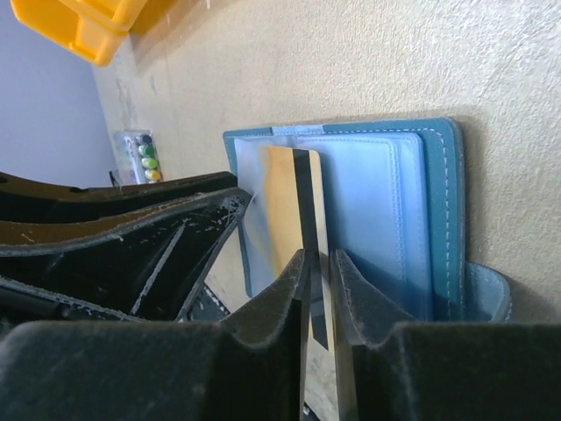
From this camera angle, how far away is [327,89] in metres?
0.139

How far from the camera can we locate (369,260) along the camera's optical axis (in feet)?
0.423

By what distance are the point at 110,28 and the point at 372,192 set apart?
0.722ft

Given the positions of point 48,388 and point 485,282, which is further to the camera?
point 485,282

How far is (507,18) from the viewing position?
0.257ft

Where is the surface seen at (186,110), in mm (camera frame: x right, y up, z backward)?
(-67, 71, -283)

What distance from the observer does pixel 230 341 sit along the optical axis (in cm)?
4.0

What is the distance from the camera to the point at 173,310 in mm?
202

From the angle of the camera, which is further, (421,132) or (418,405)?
(421,132)

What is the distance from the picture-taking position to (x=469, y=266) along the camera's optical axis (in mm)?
101

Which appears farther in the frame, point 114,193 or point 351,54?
point 114,193

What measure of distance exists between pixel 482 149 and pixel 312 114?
0.074 metres

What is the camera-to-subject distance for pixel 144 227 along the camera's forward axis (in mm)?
181

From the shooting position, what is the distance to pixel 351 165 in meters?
0.127

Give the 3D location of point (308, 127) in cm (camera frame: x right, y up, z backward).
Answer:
(1.1, 3.3, -15.3)

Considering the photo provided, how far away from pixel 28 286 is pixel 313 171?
12.5cm

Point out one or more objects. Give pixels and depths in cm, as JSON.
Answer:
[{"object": "gold card", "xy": [283, 202], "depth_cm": 17.0}]

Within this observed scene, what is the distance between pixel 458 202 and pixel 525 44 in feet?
0.128
